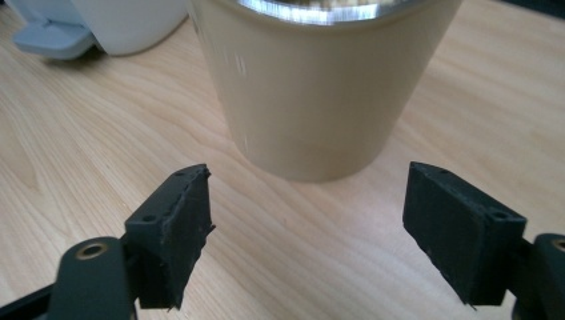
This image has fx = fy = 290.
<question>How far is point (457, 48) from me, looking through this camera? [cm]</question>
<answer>29.1 cm.</answer>
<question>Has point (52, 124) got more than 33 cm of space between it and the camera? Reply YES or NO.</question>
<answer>NO.</answer>
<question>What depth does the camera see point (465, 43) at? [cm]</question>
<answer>29.5 cm.</answer>
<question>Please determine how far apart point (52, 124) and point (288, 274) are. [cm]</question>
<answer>23.3 cm.</answer>
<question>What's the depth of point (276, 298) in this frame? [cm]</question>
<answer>16.8 cm.</answer>
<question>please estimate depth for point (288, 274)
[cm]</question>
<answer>17.5 cm.</answer>
